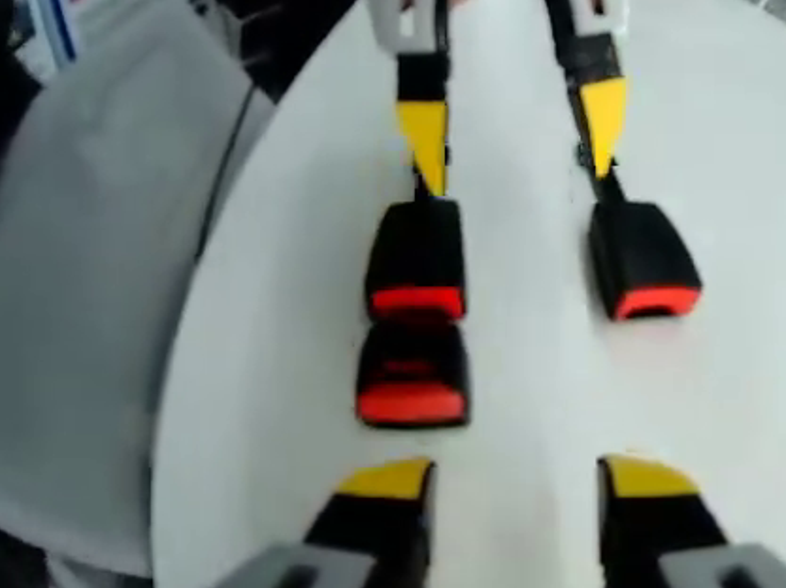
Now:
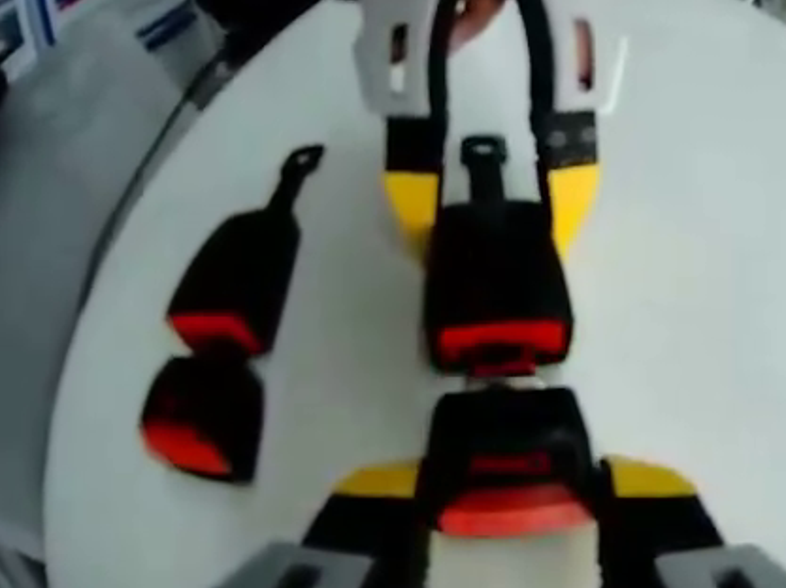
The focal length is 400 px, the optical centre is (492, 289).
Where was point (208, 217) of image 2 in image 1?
[350, 202]
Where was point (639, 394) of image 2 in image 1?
[735, 342]
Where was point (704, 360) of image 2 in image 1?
[769, 321]
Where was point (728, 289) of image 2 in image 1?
[779, 274]
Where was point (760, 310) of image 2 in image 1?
out of view
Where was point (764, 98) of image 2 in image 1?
out of view
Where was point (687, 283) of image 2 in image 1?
[753, 269]
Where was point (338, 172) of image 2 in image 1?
[478, 169]
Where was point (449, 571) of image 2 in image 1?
hidden
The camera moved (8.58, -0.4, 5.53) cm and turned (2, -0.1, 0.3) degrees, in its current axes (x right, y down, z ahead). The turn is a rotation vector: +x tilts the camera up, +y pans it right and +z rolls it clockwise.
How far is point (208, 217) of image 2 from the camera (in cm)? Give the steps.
Same point in image 1: (350, 202)
Lens distortion: too large to triangulate
Depth by eye ≈ 20.8 cm
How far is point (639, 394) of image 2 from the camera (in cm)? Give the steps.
Same point in image 1: (735, 342)
Lens distortion: too large to triangulate
Depth by eye ≈ 14.6 cm
